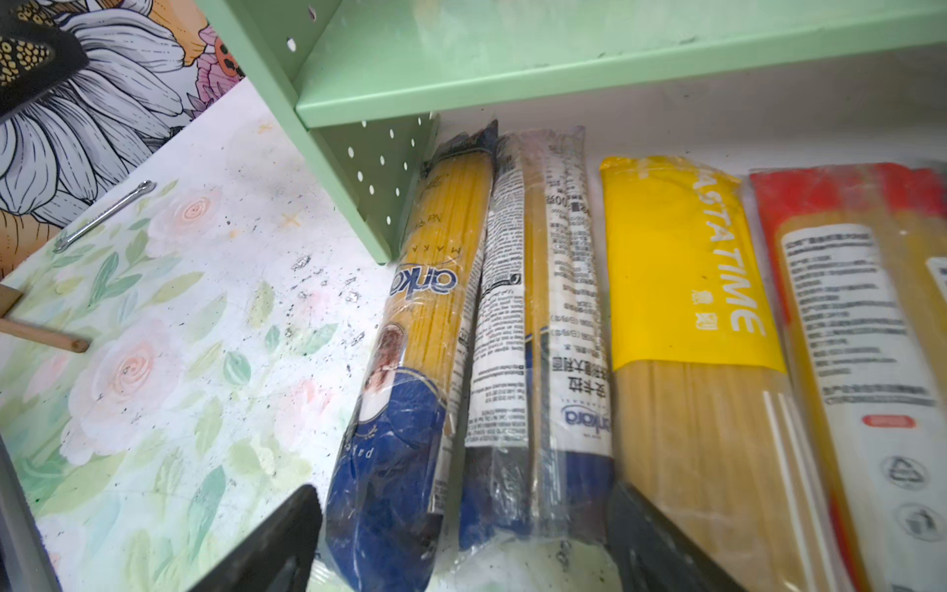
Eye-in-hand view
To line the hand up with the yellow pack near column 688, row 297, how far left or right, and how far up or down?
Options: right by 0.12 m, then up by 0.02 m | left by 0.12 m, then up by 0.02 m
right by 0.12 m, then up by 0.02 m
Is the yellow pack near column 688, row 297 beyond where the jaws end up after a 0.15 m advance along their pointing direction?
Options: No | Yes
No
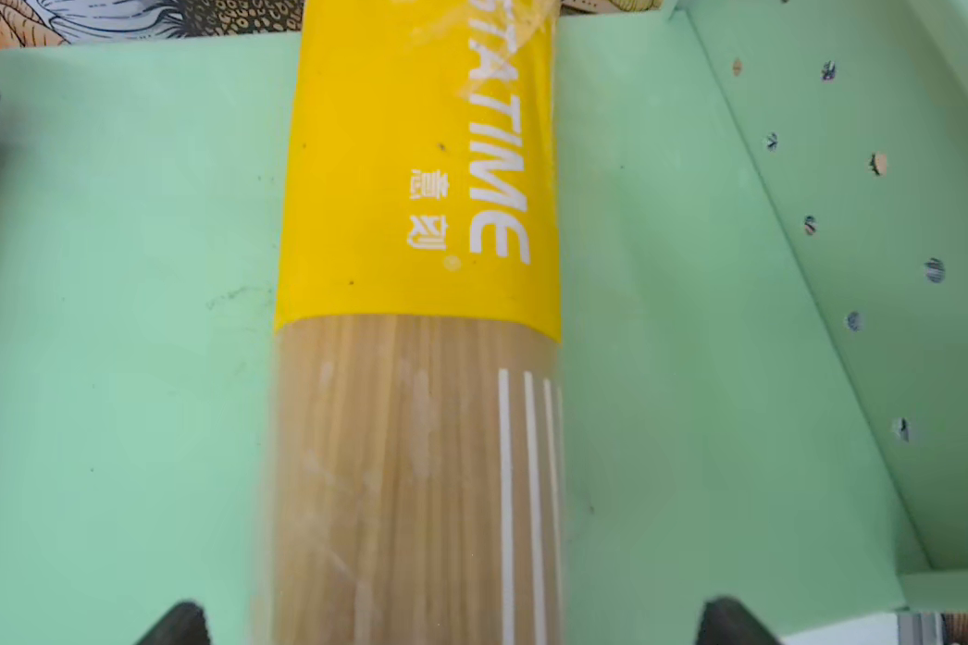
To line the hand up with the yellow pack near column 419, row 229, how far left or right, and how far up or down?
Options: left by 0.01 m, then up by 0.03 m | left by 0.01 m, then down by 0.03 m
left by 0.01 m, then up by 0.03 m
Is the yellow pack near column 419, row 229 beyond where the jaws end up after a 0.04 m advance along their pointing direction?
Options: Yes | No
Yes
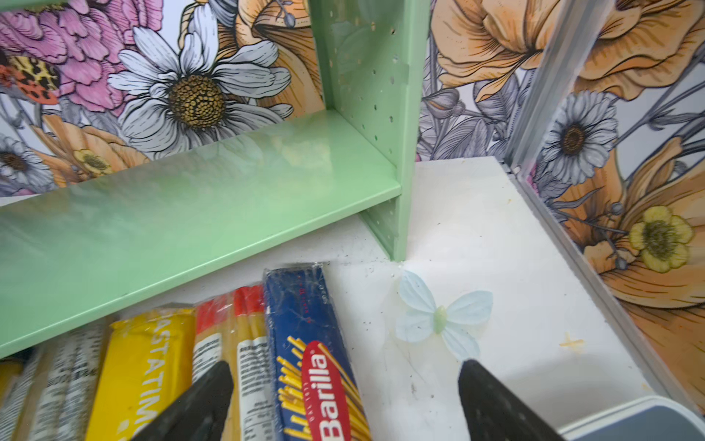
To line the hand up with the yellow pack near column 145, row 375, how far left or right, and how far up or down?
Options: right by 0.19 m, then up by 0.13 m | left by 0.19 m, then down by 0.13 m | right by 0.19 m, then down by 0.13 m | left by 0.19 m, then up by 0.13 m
left by 0.19 m, then down by 0.13 m
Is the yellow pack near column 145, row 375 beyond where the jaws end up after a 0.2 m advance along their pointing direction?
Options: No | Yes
No
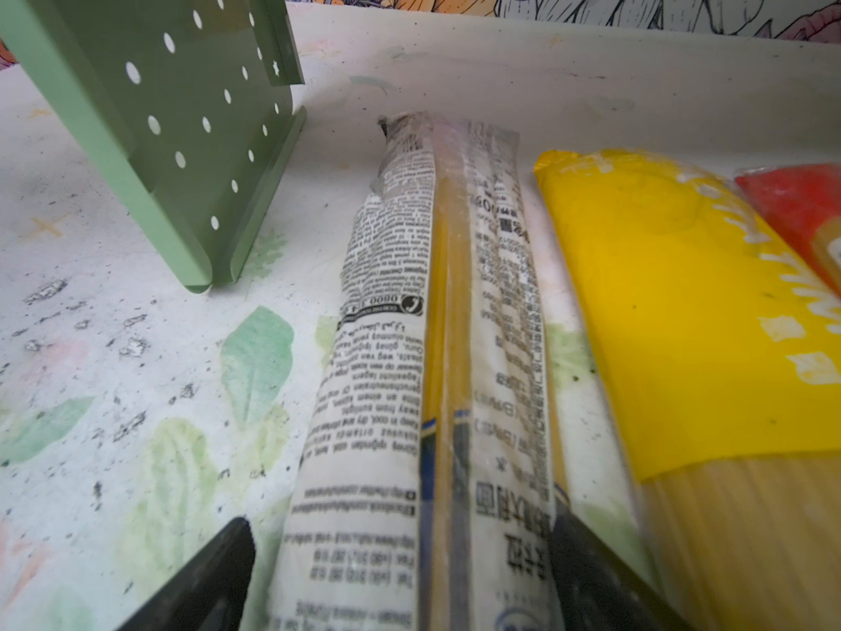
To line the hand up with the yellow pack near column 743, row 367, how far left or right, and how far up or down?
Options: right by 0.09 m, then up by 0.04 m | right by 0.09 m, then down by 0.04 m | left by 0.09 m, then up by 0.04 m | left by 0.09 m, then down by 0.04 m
right by 0.09 m, then up by 0.04 m
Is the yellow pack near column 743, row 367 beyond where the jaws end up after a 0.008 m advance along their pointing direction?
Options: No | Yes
Yes
